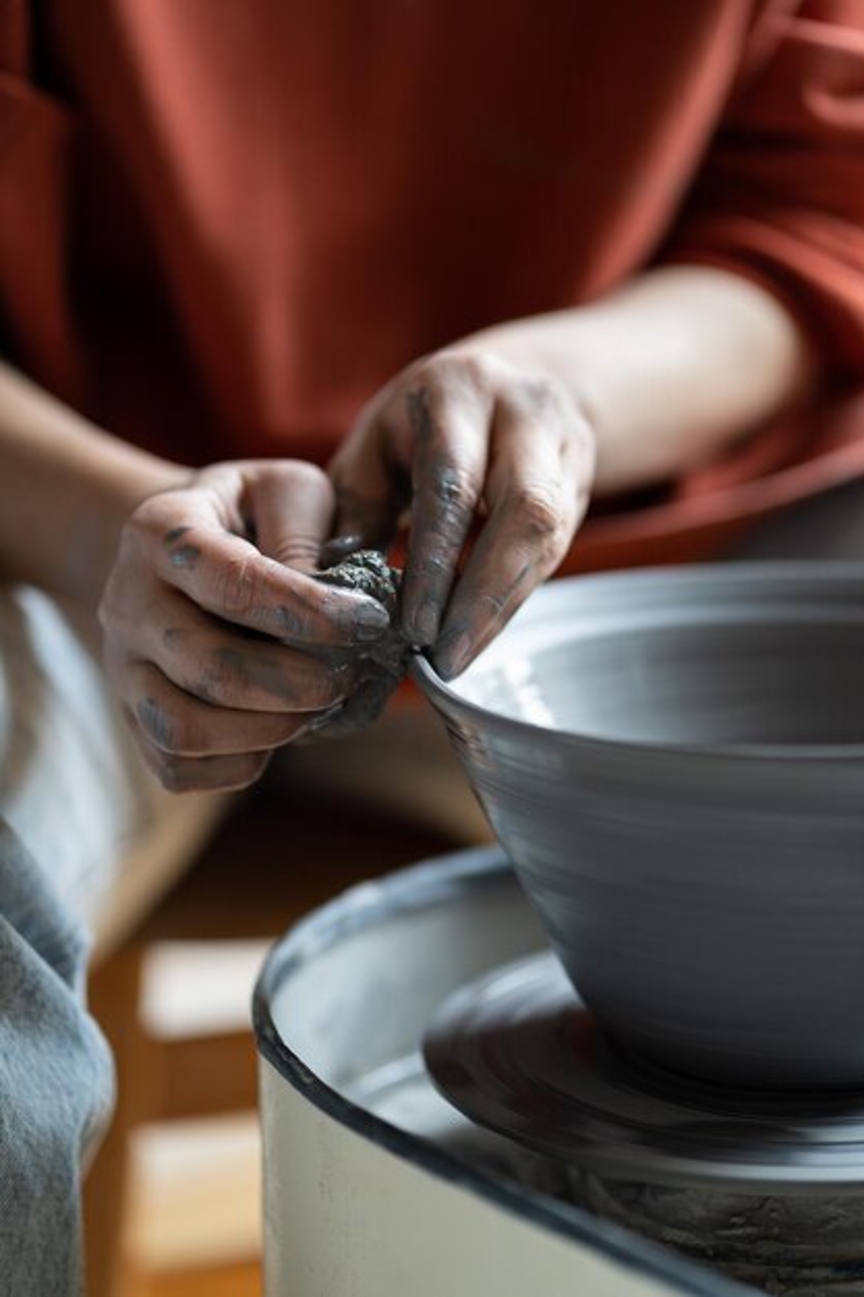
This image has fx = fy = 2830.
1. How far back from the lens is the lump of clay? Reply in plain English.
I'd say 79.1cm.
